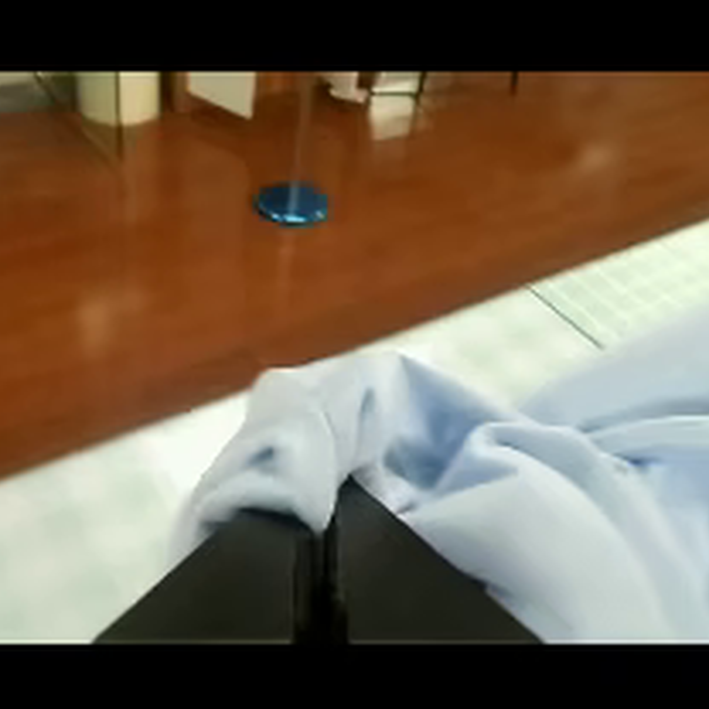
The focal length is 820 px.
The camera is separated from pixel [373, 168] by 2.8 metres.
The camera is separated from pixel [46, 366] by 1.8 metres.
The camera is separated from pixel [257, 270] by 2.3 metres.
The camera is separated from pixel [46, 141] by 2.6 metres.
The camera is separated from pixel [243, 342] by 2.0 metres.
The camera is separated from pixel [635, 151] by 3.3 metres.
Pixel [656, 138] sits 3.4 metres from the camera.
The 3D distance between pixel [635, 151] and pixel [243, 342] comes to 2.0 metres.
